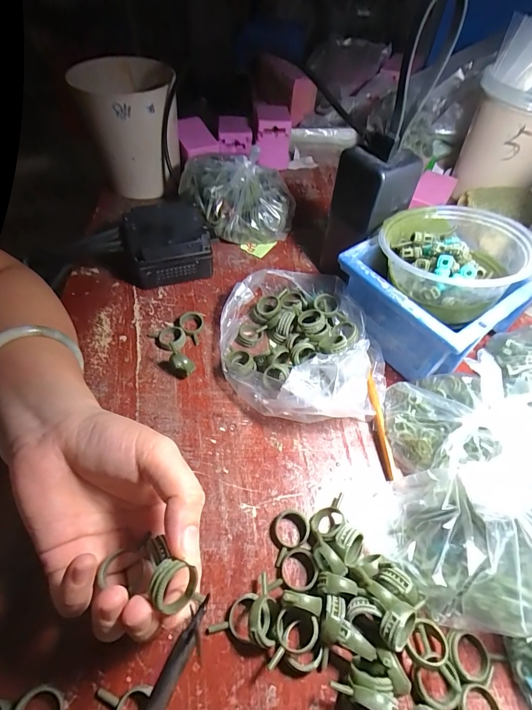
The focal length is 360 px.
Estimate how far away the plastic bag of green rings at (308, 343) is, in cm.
31.3
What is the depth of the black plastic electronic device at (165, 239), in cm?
37.6
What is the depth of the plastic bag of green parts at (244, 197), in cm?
42.1
